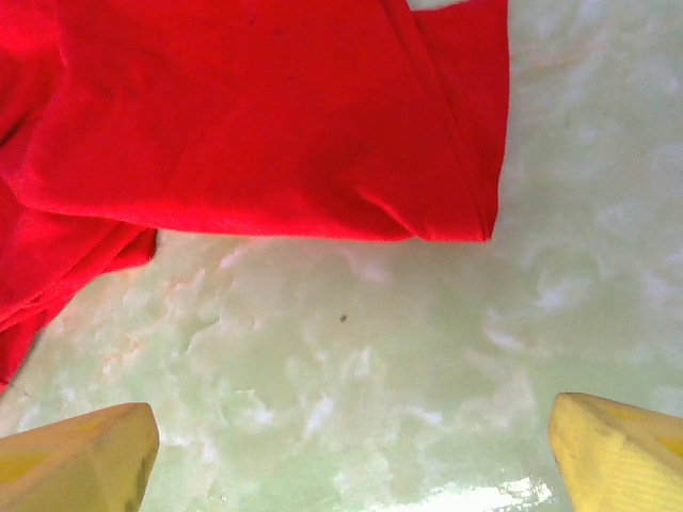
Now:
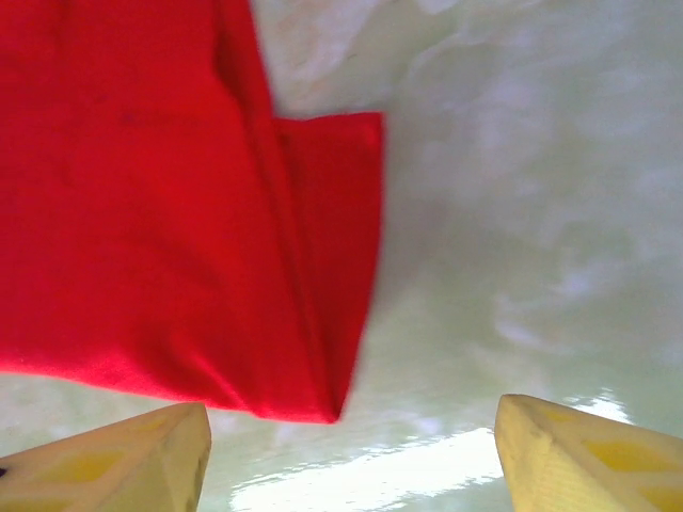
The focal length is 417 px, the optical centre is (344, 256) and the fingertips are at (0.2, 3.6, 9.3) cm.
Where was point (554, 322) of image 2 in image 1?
[533, 330]
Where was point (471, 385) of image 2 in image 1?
[465, 383]
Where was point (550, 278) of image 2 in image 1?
[530, 295]
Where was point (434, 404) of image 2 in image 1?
[438, 400]
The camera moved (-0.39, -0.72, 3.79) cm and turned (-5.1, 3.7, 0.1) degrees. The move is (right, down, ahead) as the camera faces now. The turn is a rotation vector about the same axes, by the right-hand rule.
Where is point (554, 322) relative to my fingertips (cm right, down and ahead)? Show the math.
Same point in image 1: (533, 330)
Lens distortion: small
Corrected for the turn = (533, 330) rotated by (5.1, -3.7, -0.1) degrees = (500, 290)
Shift in x = 500 - 554 = -54 px
Pixels from centre = 500 - 344 = 156 px
Depth = (focal length × move right - pixels from centre × move ahead) / shift = (417 × (-0.39) - 156 × 3.79) / (-54) = (-162.63 - 591.24) / (-54) = -753.87 / (-54) = 14.0 cm
Right of the camera = (x - centre x) × depth / focal length = (554 - 344) × 14.0 / 417 = 7.1 cm
Down from the camera = (y - centre y) × depth / focal length = (322 - 256) × 14.0 / 417 = 2.2 cm
Offset = (right, down, depth) - fingertips = (7.1, 2.2, 14.0) - (0.2, 3.6, 9.3) = (6.9, -1.4, 4.7) cm
Between the fingers? no
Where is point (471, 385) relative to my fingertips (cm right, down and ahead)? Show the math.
Same point in image 1: (465, 383)
Lens distortion: small
Corrected for the turn = (465, 383) rotated by (5.1, -3.7, -0.1) degrees = (434, 342)
Shift in y = 342 - 385 = -43 px
Pixels from centre = 342 - 256 = 86 px
Depth = (focal length × move down - pixels from centre × move ahead) / shift = (417 × (-0.72) - 86 × 3.79) / (-43) = (-300.24 - 325.94) / (-43) = -626.18 / (-43) = 14.6 cm
Right of the camera = (x - centre x) × depth / focal length = (471 - 344) × 14.6 / 417 = 4.4 cm
Down from the camera = (y - centre y) × depth / focal length = (385 - 256) × 14.6 / 417 = 4.5 cm
Offset = (right, down, depth) - fingertips = (4.4, 4.5, 14.6) - (0.2, 3.6, 9.3) = (4.2, 0.9, 5.3) cm
Between the fingers? no
